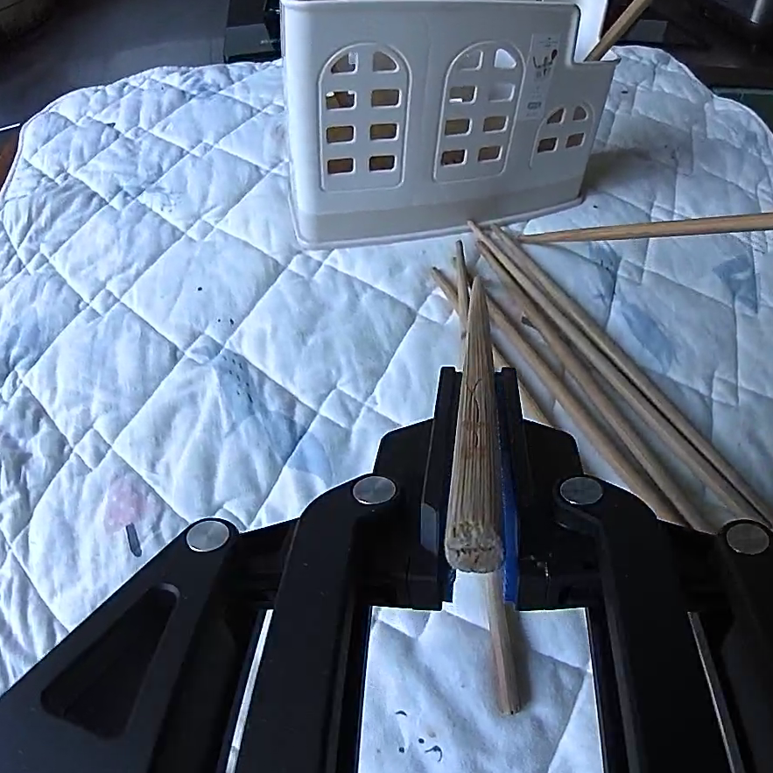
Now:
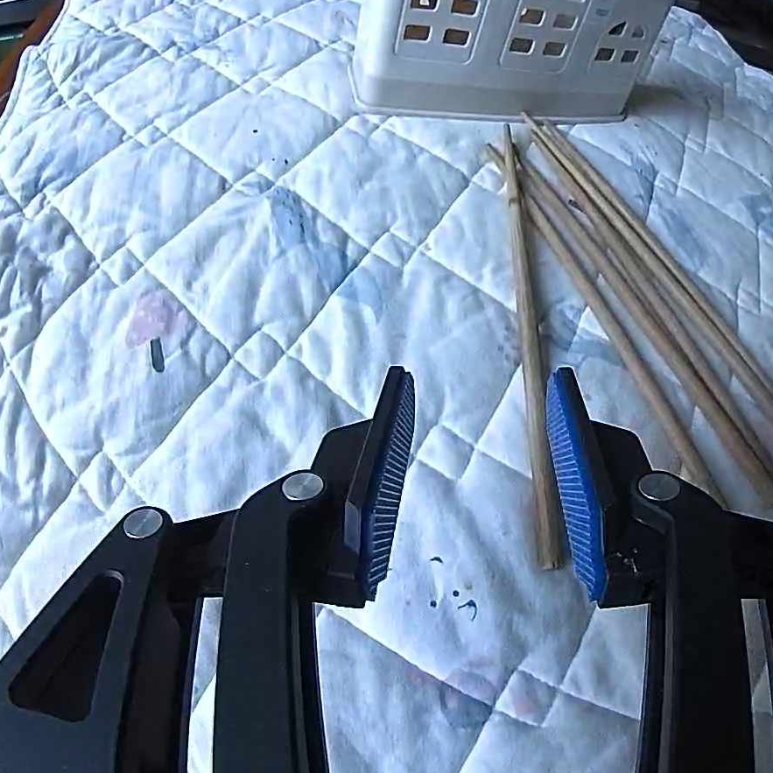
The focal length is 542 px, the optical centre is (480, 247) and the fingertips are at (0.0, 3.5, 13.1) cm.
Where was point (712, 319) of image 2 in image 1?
[681, 431]
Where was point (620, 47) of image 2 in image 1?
[562, 134]
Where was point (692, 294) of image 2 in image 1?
[658, 405]
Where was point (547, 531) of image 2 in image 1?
[505, 680]
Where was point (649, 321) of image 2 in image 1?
[610, 449]
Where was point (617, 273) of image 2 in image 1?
[574, 398]
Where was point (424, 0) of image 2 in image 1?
[340, 133]
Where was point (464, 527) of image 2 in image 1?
[424, 683]
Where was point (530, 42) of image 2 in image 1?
[462, 152]
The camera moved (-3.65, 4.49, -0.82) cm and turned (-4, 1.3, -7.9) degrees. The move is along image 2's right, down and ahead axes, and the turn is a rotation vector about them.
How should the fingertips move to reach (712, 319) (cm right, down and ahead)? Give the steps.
Match in image 1: (681, 431)
Lens distortion: too large to triangulate
Estimated depth ≈ 24.6 cm
Right of the camera ≈ 11.3 cm
Down from the camera ≈ 3.5 cm
From the fingertips = (right, down, depth) - fingertips = (11.3, 3.5, 24.6) - (0.0, 3.5, 13.1) = (11.3, 0.0, 11.5) cm
Would closing now pinch that exact spot? no
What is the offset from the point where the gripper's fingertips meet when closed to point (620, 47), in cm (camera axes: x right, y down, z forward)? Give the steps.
Match in image 1: (562, 134)
Lens distortion: too large to triangulate
Estimated depth ≈ 32.0 cm
Right of the camera ≈ 8.9 cm
Down from the camera ≈ -12.7 cm
From the fingertips = (right, down, depth) - fingertips = (8.9, -12.7, 32.0) - (0.0, 3.5, 13.1) = (8.9, -16.2, 18.9) cm
Would closing now pinch that exact spot? no
